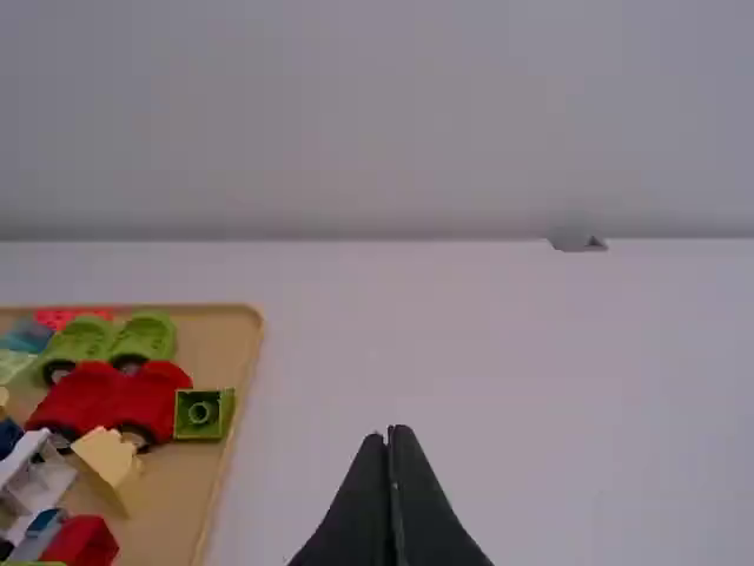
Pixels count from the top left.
Which half of a mirrored copy of this photo contains the cream wedge at (108, 466), right or left?

right

Which vertical edge of the frame is the closest one to the red car at (153, 399), left or right?

left

If the goal is to get the cream wedge at (108, 466) farther from the photo's vertical midline, should I tap its right or left side?

right

Would panning the wrist camera slightly left bring the tan tray at (224, 336) nearer the image centre?

yes

